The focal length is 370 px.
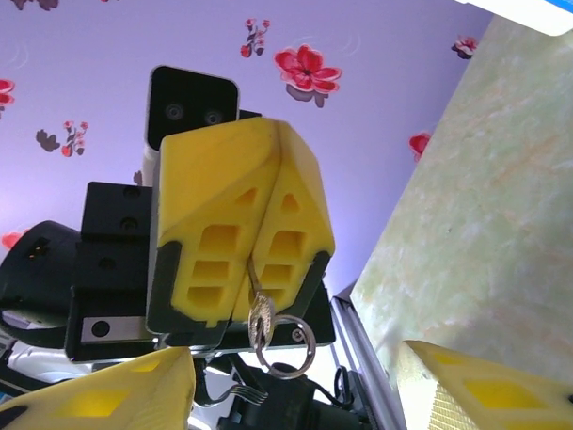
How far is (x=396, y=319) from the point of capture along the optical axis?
44.8cm

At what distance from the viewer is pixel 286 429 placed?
0.342 metres

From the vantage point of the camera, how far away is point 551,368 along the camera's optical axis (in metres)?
0.234

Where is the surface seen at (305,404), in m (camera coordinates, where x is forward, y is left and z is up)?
(0.365, -0.019, -0.191)

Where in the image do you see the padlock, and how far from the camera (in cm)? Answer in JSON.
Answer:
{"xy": [260, 317], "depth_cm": 11.4}

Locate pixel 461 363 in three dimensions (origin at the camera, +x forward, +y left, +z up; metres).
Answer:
(0.075, -0.037, -0.031)

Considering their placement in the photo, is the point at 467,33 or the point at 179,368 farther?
the point at 467,33

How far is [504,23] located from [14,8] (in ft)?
2.517

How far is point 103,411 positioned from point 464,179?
443 millimetres

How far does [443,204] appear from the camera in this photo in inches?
17.92

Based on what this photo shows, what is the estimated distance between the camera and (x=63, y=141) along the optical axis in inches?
25.66

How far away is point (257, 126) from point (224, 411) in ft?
1.127

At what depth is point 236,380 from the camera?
1.207ft

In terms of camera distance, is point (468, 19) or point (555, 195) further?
point (468, 19)

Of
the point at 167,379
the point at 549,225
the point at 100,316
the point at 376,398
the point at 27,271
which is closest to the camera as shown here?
the point at 167,379

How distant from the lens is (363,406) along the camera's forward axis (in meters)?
0.415

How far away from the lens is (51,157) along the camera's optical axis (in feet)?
2.155

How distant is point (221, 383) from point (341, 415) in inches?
5.15

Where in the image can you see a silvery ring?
[288,355]
